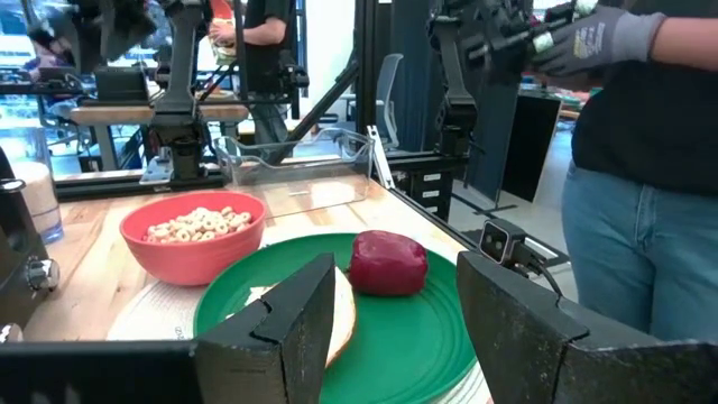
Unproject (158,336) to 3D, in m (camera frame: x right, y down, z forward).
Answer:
(-0.187, 0.119, 0.330)

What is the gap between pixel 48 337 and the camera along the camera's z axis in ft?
1.062

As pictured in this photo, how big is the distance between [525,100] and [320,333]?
3311 millimetres

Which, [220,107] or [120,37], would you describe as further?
[220,107]

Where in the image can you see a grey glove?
[606,33]

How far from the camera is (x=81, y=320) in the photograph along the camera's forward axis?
346 millimetres

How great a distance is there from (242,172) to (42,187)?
24.9 cm

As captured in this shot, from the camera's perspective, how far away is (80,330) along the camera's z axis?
333 millimetres

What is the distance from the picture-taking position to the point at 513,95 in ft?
9.231

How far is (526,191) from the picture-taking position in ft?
10.272

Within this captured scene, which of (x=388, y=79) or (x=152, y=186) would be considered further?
(x=388, y=79)

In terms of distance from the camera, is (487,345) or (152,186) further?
(152,186)

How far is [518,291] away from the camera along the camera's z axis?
0.252 feet

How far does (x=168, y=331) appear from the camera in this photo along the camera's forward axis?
33.6cm

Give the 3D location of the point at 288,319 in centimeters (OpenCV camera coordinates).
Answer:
(-1.3, 2.0, 6.6)

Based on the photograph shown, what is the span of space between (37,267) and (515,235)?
50.4 centimetres

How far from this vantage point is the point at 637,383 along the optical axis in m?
0.044

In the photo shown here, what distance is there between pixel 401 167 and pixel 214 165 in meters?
0.409
